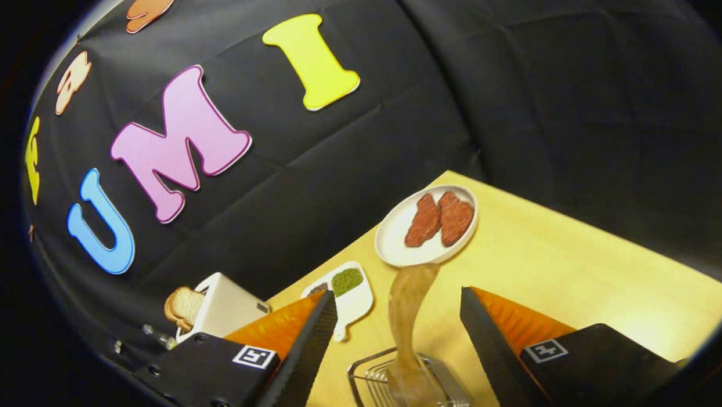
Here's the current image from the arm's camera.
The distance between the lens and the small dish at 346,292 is 0.427 m.
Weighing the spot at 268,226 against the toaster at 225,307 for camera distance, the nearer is the toaster at 225,307.
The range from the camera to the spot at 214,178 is 0.556 m.
